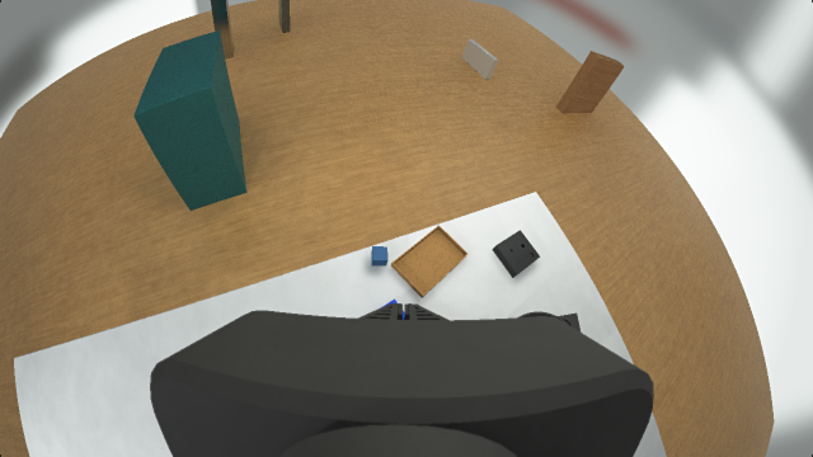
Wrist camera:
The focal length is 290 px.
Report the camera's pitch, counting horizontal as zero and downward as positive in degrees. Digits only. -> 58
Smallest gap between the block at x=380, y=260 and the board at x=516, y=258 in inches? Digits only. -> 6.8
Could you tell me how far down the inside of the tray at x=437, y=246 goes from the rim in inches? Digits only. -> 0.3
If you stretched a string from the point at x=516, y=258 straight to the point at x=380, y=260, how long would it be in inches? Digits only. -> 8.4
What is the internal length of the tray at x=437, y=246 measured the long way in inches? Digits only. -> 3.8
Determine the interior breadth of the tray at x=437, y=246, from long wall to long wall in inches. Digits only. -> 2.3
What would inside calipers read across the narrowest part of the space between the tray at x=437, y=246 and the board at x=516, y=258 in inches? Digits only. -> 2.0
